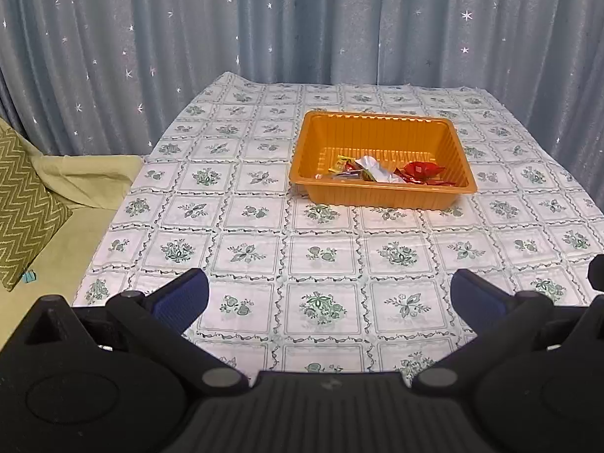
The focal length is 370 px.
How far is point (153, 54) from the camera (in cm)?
94.2
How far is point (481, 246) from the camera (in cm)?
49.5
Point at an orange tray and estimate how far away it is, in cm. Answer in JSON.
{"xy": [398, 140], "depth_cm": 67.8}
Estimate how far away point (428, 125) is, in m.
0.659
